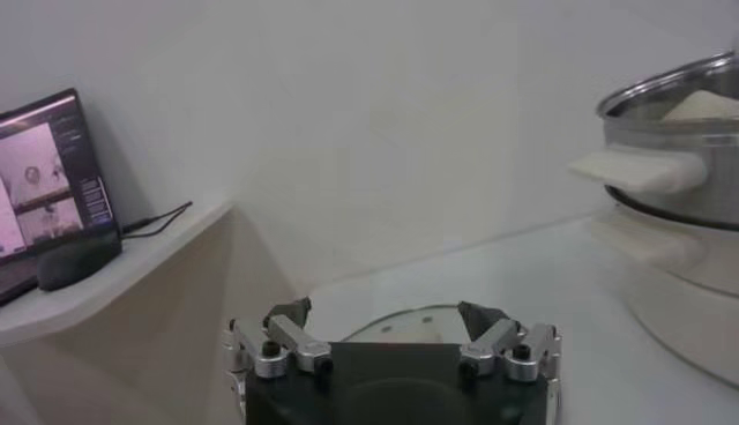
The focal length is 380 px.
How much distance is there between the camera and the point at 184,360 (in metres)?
0.814

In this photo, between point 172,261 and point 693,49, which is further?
point 172,261

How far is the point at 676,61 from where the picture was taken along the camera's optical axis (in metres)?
0.530

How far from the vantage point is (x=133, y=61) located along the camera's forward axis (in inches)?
24.02

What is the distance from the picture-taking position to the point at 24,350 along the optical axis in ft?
2.763

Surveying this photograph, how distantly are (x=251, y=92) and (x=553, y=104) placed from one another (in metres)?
0.470

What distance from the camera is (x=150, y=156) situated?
0.662 metres

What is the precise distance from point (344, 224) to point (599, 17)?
0.488 metres

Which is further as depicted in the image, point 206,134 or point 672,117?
point 206,134

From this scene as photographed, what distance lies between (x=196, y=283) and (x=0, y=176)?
0.374 metres

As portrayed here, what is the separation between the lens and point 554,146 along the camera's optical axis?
1.929 ft

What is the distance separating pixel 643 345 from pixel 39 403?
122.1cm

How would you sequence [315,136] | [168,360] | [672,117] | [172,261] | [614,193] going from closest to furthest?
1. [614,193]
2. [672,117]
3. [315,136]
4. [172,261]
5. [168,360]

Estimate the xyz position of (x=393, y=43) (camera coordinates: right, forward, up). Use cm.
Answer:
(3.2, 56.2, 25.3)

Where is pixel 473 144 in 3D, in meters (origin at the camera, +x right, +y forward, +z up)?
(0.163, 0.601, 0.109)

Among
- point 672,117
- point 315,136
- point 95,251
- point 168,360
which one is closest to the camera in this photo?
point 672,117

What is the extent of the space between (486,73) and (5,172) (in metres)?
0.824

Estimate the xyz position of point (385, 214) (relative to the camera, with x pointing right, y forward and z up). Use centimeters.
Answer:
(2.4, 65.6, 0.0)

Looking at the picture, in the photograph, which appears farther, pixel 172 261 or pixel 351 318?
pixel 172 261

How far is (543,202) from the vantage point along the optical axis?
621mm

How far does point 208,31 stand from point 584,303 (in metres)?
0.648

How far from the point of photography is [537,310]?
1.501ft

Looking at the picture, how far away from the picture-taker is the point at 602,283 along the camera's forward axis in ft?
1.517
